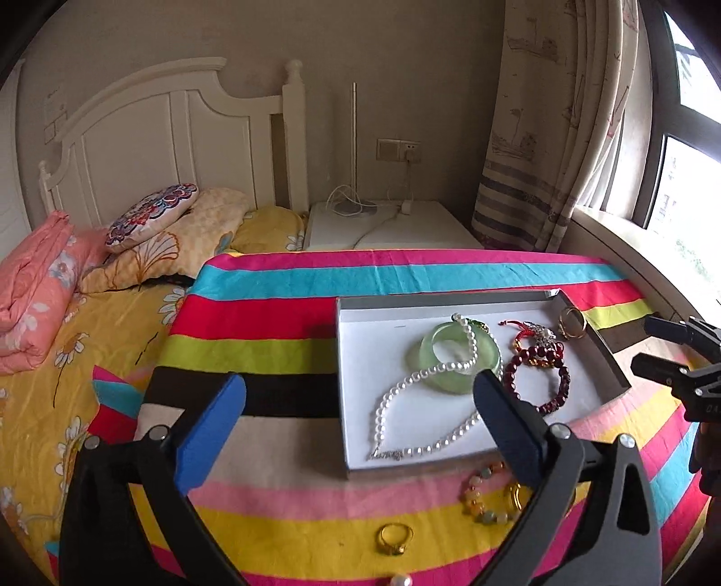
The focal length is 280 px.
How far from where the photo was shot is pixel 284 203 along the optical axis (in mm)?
993

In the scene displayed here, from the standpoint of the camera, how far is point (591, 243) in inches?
20.06

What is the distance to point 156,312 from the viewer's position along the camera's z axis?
1.761ft

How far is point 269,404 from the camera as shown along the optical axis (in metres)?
0.213

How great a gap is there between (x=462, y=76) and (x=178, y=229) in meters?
1.120

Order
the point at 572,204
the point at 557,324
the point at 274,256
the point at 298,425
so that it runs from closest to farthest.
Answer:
the point at 298,425 → the point at 557,324 → the point at 274,256 → the point at 572,204

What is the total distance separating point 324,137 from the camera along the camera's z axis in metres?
0.889

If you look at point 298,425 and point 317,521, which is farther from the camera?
point 298,425

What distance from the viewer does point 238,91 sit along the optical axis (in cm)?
72.6

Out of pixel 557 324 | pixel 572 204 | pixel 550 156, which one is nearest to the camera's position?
pixel 557 324

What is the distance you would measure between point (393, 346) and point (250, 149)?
3.029 ft

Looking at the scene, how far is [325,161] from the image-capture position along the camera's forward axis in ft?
3.087

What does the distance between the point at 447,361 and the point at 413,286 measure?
125 mm

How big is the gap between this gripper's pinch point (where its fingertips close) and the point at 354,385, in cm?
10.5

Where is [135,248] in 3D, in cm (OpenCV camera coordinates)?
(-65.7, -14.1, 60.9)

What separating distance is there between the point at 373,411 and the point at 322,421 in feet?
0.136

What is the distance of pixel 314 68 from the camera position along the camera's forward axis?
0.718m

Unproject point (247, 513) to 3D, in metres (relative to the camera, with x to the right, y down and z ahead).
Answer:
(-0.078, 0.150, 0.137)

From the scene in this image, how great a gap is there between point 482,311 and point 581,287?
0.801 ft

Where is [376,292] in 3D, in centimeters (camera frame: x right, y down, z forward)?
(2.0, -0.6, 33.9)

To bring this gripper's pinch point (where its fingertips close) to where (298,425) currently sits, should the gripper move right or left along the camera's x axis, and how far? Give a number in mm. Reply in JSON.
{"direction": "left", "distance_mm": 48}

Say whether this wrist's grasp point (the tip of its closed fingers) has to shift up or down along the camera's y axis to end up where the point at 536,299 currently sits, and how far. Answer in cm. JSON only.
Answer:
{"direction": "up", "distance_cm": 3.2}

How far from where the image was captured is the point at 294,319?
0.974 ft

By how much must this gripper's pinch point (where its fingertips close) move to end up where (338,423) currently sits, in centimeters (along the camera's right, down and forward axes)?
(-1.7, 6.5, 7.2)

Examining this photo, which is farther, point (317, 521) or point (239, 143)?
point (239, 143)

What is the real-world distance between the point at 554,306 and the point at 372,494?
31.4cm

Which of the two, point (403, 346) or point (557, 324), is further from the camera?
point (557, 324)
